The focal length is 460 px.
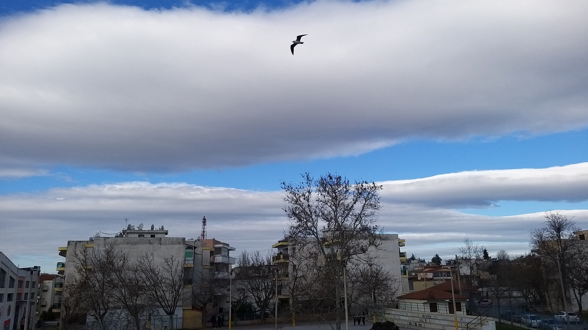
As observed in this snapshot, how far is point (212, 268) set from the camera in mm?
64250

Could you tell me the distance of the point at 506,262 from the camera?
70.8 meters

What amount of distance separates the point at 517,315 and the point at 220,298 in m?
40.3

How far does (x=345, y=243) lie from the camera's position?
3400 centimetres

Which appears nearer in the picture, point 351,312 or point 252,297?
point 351,312

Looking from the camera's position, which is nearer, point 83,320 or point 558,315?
point 558,315

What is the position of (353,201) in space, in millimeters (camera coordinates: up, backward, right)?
(-2751, -34781, 4476)

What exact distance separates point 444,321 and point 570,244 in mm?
20647

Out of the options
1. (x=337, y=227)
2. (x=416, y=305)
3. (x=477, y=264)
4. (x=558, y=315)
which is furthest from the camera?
(x=477, y=264)

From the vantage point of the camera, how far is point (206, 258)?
67.8m

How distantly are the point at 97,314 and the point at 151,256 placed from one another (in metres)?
17.5

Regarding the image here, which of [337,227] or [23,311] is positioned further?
[23,311]

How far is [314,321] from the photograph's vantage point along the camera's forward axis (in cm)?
5703

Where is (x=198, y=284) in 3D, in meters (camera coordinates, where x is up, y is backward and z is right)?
(-16.28, -63.16, -12.98)

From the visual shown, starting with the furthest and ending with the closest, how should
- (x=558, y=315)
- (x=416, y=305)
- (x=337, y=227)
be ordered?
(x=416, y=305), (x=558, y=315), (x=337, y=227)

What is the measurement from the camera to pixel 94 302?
40938 mm

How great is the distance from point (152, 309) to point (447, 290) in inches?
1266

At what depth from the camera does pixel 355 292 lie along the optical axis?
38969mm

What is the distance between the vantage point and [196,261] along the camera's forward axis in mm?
67000

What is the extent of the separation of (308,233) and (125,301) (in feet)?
53.7

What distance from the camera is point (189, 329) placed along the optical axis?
53562 millimetres

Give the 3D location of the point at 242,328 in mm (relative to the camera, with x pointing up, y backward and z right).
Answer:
(-18328, -51594, -5717)

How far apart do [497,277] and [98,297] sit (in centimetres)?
5365
